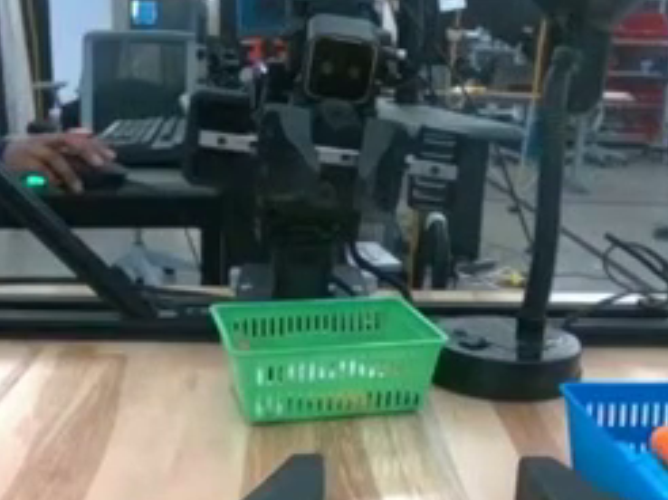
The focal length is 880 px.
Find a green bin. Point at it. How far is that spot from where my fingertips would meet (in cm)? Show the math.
Where the fingertips would meet: at (423, 481), depth ≈ 10.9 cm
Green bin: at (332, 357), depth ≈ 58.4 cm
Ahead = object depth − fingertip depth = 58.4 − 10.9 = 47.5 cm
Right of the fingertips ≈ -1.4 cm
Down from the fingertips ≈ -0.2 cm
Straight-line distance = √(ahead² + right² + down²) = √(47.5² + (-1.4)² + (-0.2)²) = 47.5 cm
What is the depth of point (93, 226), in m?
1.143
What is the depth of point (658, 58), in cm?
443.5
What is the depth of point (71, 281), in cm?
86.4
